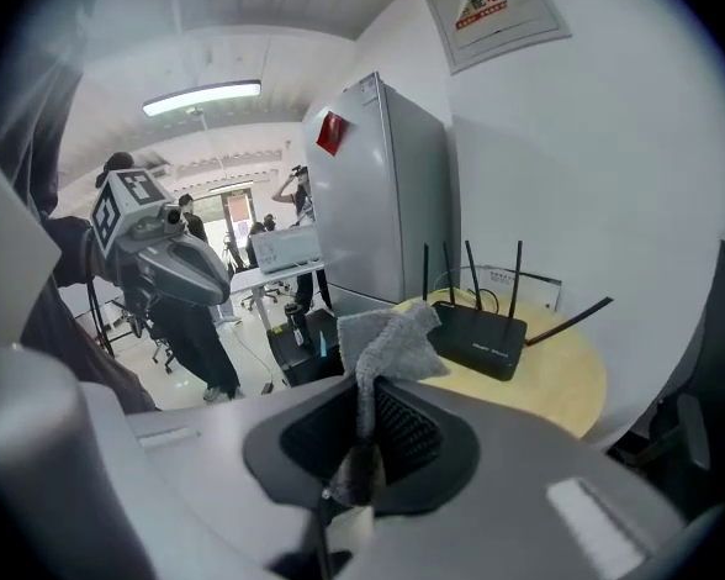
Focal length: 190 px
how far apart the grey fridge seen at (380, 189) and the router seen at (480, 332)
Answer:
They're about 51.4cm apart.
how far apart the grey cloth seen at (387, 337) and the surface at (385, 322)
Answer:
They're about 0.9cm apart.
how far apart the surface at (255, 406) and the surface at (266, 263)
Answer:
They're about 117.2cm apart.
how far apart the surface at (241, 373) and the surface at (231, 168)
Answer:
They're about 466.0cm apart.
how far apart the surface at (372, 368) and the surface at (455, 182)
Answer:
They're about 102.4cm apart.
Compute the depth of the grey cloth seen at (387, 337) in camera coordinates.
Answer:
Maybe 10.6cm.
